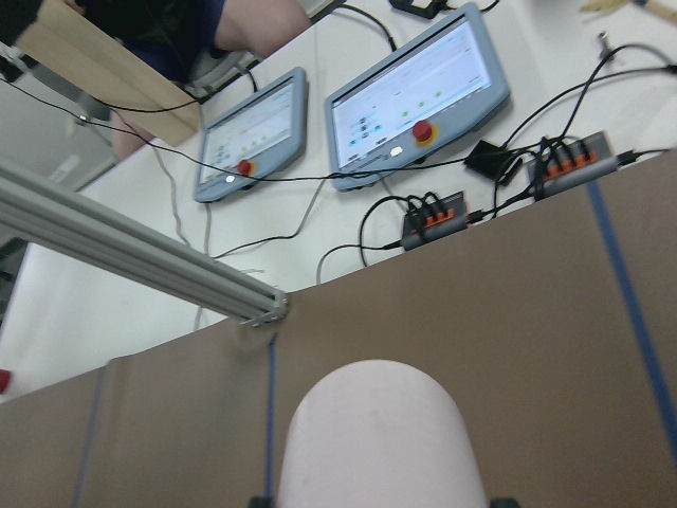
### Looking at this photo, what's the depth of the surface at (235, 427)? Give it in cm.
That's 61.4 cm.

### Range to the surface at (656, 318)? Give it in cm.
Estimated at 39.0 cm.

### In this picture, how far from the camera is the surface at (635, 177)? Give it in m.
The camera is 0.440 m from the surface at (635, 177).

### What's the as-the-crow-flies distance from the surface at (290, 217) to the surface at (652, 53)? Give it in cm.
Roughly 57.1 cm.

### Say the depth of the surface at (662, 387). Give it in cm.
Around 37.0 cm.

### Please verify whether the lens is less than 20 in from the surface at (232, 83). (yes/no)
no

